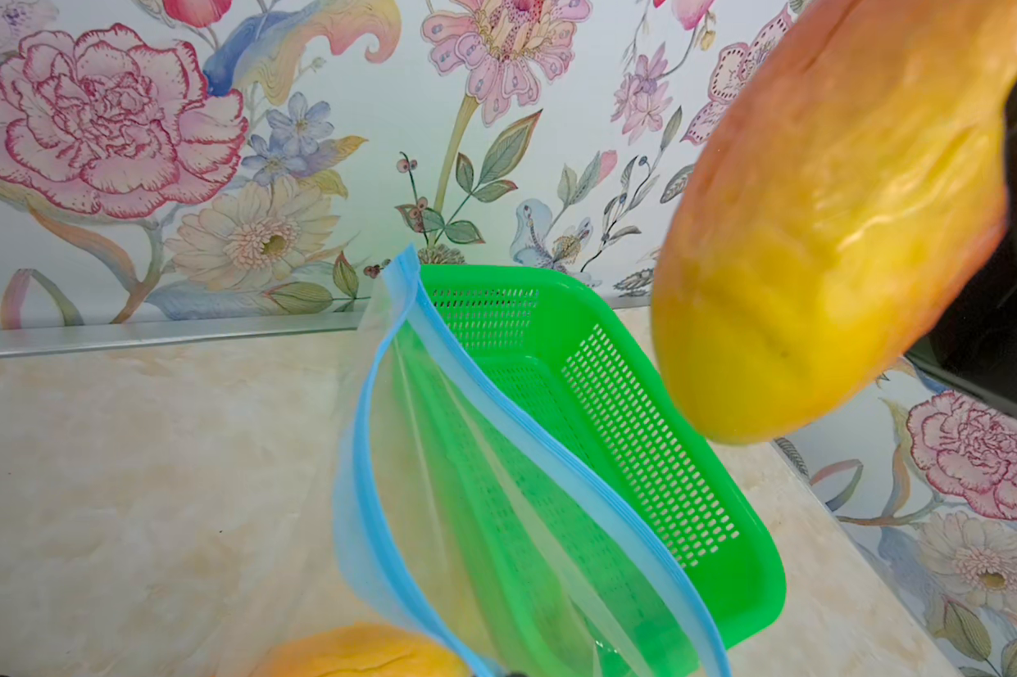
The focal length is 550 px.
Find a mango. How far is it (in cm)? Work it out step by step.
Position in the image: (840, 219)
Edges: (763, 63), (1005, 220)
Size in pixels = √((1005 - 763)² + (220 - 63)²) = 288 px
Actual size ≈ 5.1 cm
Distance from the camera = focal length × actual size / size in pixels = 550 × 5.1 / 288 = 9.7 cm
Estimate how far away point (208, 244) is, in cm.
46.5
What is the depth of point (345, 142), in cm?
45.9
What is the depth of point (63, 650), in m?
0.315
